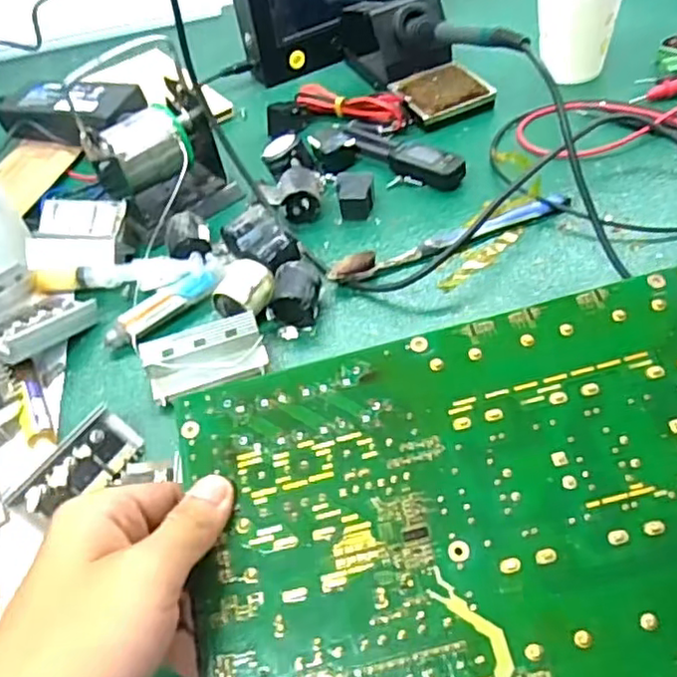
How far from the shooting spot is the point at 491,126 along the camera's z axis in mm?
546

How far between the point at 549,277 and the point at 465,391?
6.78 inches

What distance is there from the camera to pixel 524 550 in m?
0.250

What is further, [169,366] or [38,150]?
[38,150]

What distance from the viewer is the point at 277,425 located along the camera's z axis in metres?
0.288

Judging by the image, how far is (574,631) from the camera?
23.5 centimetres

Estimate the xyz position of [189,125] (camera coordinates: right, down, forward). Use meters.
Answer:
(-0.113, -0.161, 0.500)

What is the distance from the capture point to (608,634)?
233 millimetres

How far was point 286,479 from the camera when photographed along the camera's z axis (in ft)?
0.906

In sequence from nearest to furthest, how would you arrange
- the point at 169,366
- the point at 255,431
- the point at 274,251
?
the point at 255,431 < the point at 169,366 < the point at 274,251

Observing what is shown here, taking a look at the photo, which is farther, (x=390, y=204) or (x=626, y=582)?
(x=390, y=204)

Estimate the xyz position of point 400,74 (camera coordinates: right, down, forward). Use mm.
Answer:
(55, -234, 584)

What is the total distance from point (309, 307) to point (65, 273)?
0.615ft

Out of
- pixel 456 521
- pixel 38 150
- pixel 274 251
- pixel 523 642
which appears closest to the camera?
pixel 523 642

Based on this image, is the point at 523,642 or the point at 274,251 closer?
the point at 523,642

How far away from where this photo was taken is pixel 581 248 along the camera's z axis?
438 mm

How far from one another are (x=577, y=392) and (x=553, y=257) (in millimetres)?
181

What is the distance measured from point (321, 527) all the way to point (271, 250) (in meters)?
0.219

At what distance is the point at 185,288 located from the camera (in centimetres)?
43.3

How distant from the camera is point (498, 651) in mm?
235

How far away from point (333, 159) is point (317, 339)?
18.6 centimetres

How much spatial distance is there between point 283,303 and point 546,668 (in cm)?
24.9

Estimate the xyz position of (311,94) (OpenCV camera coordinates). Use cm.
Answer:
(-2.5, -21.9, 59.1)
